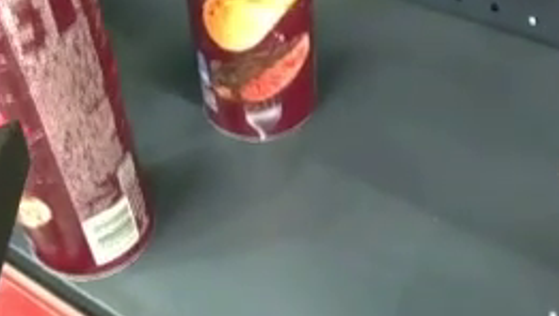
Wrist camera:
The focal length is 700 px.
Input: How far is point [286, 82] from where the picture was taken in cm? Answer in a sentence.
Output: From the lens, point [286, 82] is about 36.7 cm away.
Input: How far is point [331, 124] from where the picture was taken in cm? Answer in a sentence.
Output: From the lens, point [331, 124] is about 39.8 cm away.
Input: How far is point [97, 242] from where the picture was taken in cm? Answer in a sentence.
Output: From the lens, point [97, 242] is about 31.1 cm away.
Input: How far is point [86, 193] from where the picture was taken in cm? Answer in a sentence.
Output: From the lens, point [86, 193] is about 28.7 cm away.
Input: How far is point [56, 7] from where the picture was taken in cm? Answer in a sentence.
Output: From the lens, point [56, 7] is about 22.3 cm away.
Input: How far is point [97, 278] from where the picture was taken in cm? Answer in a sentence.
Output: From the lens, point [97, 278] is about 33.5 cm away.
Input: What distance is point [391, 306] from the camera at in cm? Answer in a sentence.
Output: Relative to the camera, point [391, 306] sits at a depth of 32.2 cm.
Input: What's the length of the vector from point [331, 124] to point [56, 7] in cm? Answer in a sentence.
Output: The direct distance between point [331, 124] and point [56, 7] works out to 20.5 cm.
